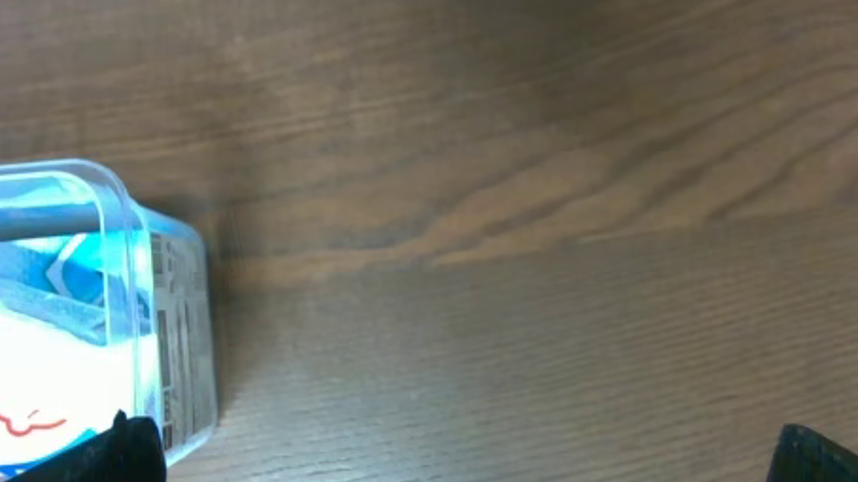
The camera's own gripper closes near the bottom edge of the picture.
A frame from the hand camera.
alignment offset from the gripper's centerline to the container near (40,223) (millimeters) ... 190 left, then 32 down
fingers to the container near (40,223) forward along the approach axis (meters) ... 0.177
